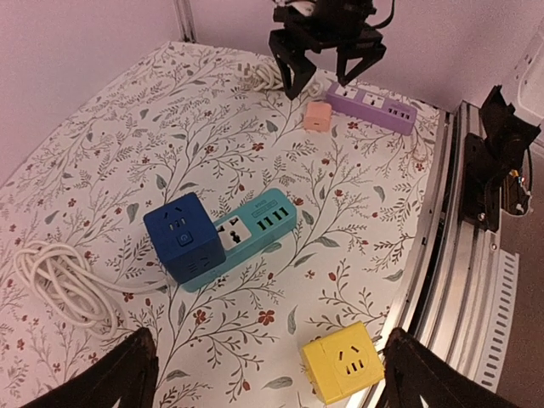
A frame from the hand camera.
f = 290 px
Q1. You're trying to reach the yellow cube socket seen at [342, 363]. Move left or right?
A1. right

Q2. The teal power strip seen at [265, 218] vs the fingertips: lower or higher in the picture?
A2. higher

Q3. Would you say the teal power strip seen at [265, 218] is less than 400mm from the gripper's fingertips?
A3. yes

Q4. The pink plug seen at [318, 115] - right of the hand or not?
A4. yes

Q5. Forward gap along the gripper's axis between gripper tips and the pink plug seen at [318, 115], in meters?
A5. 0.388

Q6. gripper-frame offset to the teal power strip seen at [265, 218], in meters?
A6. 0.005 to the left, 0.072 down, 0.230 forward

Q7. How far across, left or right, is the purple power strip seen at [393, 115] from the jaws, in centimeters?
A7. 20.0 to the right

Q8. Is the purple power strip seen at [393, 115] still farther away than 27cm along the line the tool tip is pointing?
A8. yes

